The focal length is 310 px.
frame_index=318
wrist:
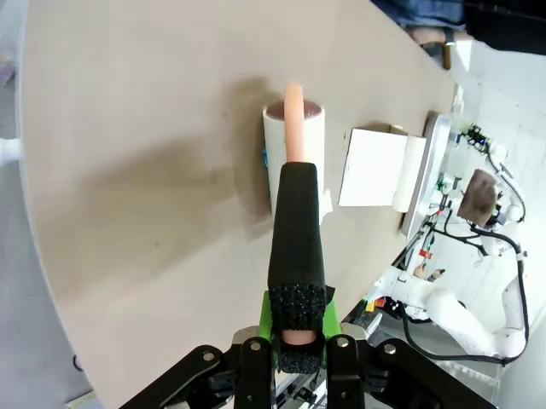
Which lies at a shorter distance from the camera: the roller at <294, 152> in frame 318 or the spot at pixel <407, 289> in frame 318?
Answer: the roller at <294, 152> in frame 318
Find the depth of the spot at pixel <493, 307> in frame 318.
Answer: 325.9 cm
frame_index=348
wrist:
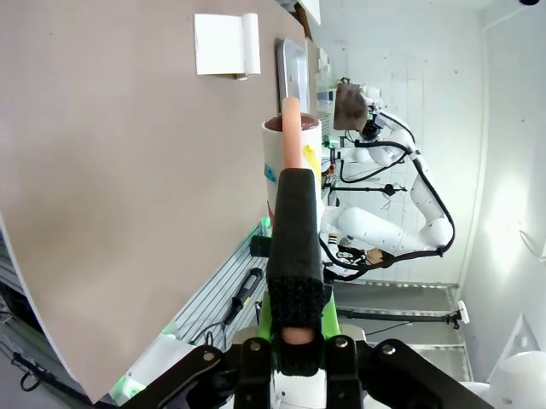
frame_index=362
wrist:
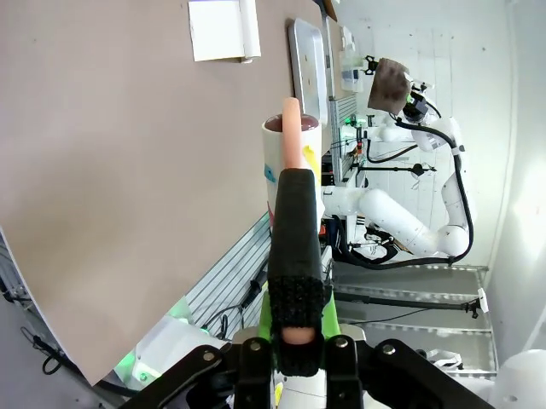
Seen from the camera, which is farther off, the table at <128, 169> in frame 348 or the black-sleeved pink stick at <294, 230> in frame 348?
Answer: the table
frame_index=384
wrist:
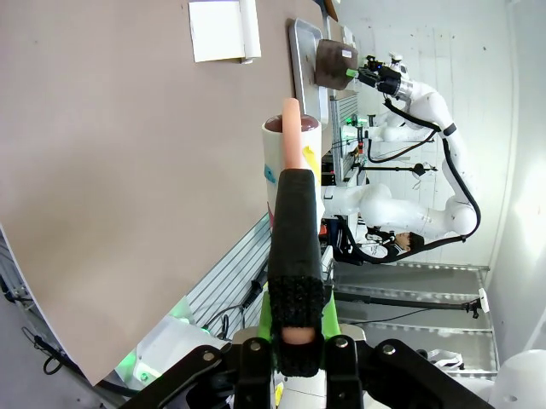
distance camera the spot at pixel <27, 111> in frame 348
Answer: 19.1 cm
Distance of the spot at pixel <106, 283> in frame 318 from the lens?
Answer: 17.1 cm
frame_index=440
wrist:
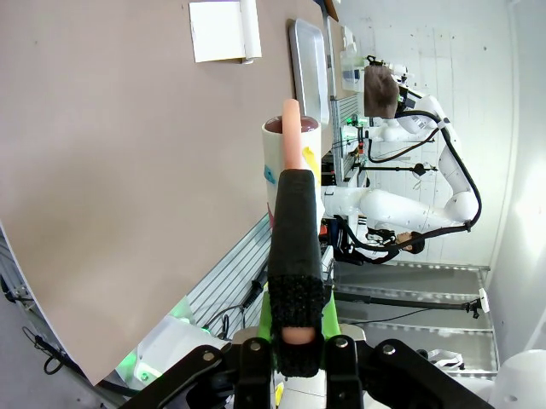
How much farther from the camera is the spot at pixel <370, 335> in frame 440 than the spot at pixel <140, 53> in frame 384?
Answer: 290.2 cm
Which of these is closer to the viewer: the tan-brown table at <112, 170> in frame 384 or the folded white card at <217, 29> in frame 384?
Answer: the tan-brown table
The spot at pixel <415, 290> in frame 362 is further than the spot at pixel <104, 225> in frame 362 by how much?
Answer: 344.6 cm
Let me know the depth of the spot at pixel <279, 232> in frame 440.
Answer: 12.0 cm
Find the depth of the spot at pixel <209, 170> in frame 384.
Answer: 49.7 cm
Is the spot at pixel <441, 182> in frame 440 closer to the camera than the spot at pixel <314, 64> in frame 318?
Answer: no
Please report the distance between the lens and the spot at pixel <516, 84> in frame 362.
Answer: 268.8 cm
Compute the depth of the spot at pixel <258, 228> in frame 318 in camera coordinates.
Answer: 28.1 cm
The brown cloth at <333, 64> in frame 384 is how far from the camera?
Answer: 94.2 cm
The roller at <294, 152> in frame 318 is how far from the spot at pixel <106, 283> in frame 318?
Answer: 14.1 cm
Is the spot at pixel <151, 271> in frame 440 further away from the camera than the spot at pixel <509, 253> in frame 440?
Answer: no
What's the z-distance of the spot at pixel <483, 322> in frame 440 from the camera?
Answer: 297.5 cm
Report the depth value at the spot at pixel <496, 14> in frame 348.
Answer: 233.4 cm
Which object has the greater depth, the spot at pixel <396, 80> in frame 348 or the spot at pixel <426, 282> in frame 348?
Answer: the spot at pixel <426, 282> in frame 348
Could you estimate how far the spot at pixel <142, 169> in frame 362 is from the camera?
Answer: 36.3 cm
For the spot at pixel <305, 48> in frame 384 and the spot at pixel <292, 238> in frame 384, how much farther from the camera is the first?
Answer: 78.9 cm
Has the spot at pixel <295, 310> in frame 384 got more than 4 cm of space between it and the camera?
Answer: yes
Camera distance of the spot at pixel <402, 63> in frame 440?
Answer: 323.6 cm
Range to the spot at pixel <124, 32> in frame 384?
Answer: 30.0 cm
